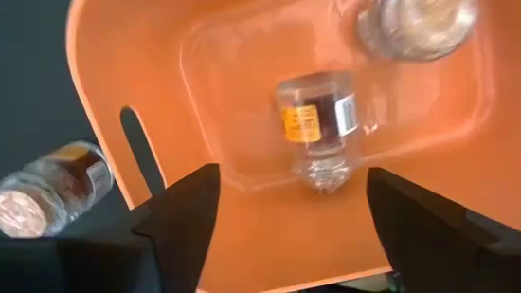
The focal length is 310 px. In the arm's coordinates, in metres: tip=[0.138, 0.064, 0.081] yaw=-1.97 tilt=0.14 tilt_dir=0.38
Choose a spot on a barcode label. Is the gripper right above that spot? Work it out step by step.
Barcode label: at (345, 103)
Going straight down, the gripper lands at: (298, 133)
Offset right in the picture ≈ 0.024 m
Offset up in the picture ≈ 0.015 m
Picture right, in the arm's axes = (cos(yaw), sin(yaw)) = (cos(-1.97), sin(-1.97)) = (-0.389, -0.921)
Picture up, in the arm's axes = (-sin(yaw), cos(yaw)) = (0.921, -0.389)
Move = offset right · picture right + offset up · picture up = 0.024 · (-0.389, -0.921) + 0.015 · (0.921, -0.389) = (0.004, -0.028) m
Target = tip + move = (0.138, 0.064) + (0.004, -0.028) = (0.142, 0.036) m
Length of the move = √(0.004² + (-0.028)²) = 0.028 m
Lined up (within 0.02 m)? 0.028 ≥ 0.02, so no
